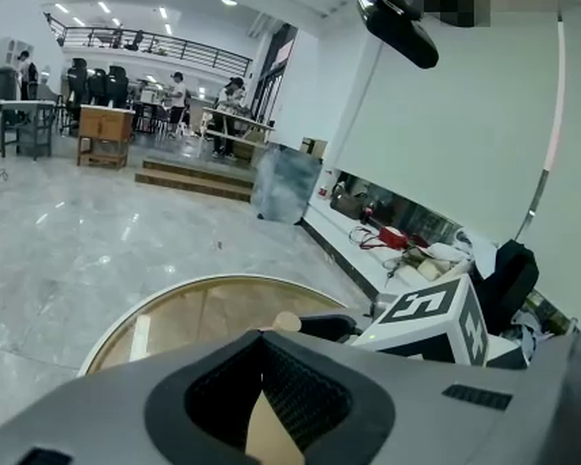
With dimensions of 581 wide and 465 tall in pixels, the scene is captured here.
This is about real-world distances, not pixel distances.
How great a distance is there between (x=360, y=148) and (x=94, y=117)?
9.477ft

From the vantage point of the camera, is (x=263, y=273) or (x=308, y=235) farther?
(x=308, y=235)

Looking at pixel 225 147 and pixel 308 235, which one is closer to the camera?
pixel 308 235

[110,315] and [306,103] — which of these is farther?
[306,103]

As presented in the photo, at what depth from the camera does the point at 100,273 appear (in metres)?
0.714

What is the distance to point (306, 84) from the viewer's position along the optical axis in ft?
8.430

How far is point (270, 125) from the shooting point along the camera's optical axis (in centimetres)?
293.7

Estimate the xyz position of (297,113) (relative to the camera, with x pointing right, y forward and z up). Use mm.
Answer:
(135, 2707, 1699)

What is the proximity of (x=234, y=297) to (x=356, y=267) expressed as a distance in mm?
1347

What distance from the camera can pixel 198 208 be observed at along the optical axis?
5.856 ft

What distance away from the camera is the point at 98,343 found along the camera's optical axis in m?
0.183

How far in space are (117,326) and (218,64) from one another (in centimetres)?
652.8

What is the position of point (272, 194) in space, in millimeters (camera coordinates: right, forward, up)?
(-172, 2034, 382)

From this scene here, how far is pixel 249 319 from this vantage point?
42.7 centimetres

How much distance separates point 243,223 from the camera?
6.064 feet

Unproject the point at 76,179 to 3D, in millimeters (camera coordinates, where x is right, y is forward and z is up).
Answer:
(-2075, 1336, 537)

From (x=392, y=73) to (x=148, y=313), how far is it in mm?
2428

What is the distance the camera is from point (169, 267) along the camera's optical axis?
96.8 centimetres

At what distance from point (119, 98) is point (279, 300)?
345.2cm

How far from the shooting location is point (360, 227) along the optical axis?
162.9cm

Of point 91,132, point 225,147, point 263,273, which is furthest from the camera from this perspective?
point 225,147

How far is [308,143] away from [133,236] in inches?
77.94

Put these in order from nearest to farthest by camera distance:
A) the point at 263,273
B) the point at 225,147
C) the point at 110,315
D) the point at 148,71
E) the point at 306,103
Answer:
the point at 110,315 → the point at 263,273 → the point at 306,103 → the point at 225,147 → the point at 148,71
